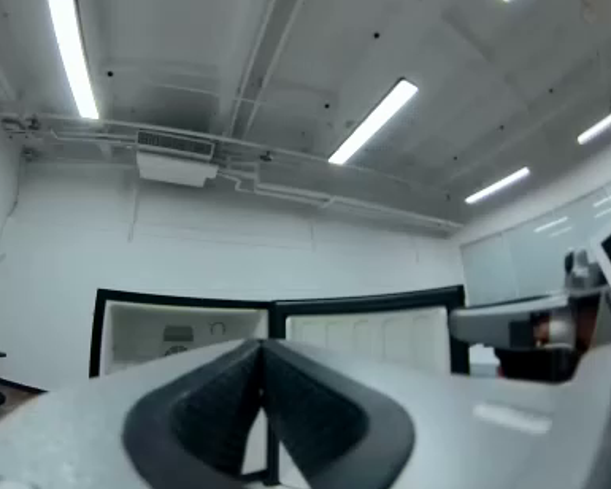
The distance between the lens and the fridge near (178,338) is 0.63 m.
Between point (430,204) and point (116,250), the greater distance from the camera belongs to point (430,204).
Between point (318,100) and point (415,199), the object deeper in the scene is point (415,199).
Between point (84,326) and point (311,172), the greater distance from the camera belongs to point (311,172).
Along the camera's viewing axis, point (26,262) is 1.65 m out.
